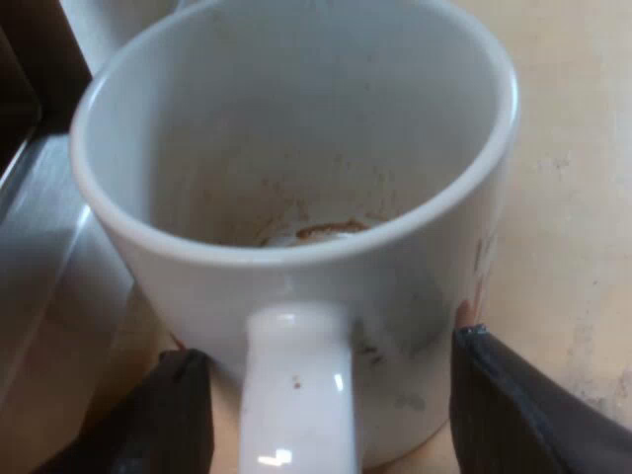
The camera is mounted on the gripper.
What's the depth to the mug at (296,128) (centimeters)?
Around 16.6 centimeters
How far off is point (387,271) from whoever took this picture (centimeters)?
Around 9.5 centimeters
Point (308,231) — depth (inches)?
Around 7.5 inches
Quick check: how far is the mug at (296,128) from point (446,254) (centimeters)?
Around 7.7 centimeters
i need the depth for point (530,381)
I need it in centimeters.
Around 9.3 centimeters
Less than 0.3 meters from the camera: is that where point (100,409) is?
Yes
